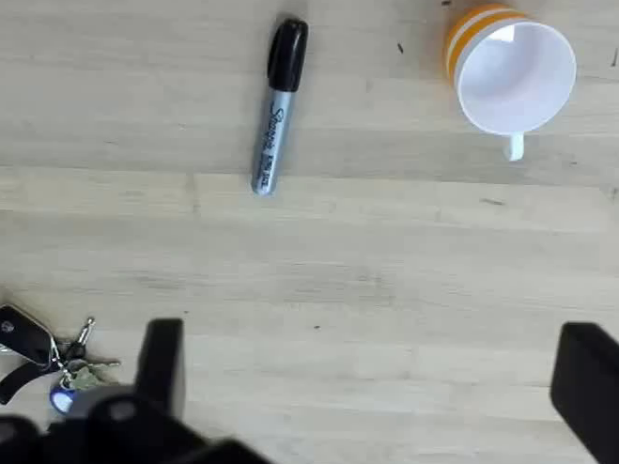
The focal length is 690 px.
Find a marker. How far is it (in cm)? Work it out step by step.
Position in the image: (286, 54)
Opposite edges: (265, 195), (292, 18)
Apparent span = √((292 − 265)² + (195 − 18)²) = 179 px
True span ≈ 14.0 cm
Distance from the camera = focal length × true span / apparent span = 690 × 14.0 / 179 = 54.0 cm
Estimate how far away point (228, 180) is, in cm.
58.3
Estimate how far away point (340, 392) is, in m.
0.693
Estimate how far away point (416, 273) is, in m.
0.617
